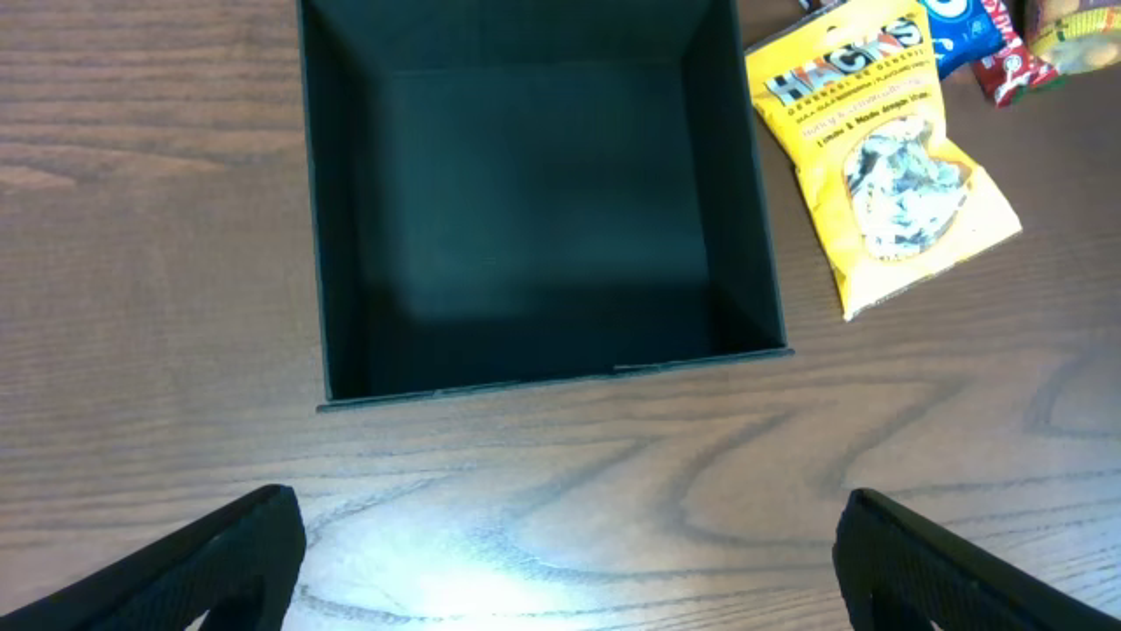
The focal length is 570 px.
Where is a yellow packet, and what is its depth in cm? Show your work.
Position in the image: (908, 204)
Endpoints: (799, 181), (944, 115)
Apparent size = sqrt((944 - 799)^2 + (181 - 115)^2) = 159 px
True size: about 8.8 cm
Depth = focal length * true size / apparent size = 570 * 8.8 / 159 = 31.5 cm
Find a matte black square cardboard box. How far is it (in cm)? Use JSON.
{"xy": [543, 235], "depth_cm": 31.6}
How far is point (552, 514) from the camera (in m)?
0.304
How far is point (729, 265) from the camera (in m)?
0.292
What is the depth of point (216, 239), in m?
0.298
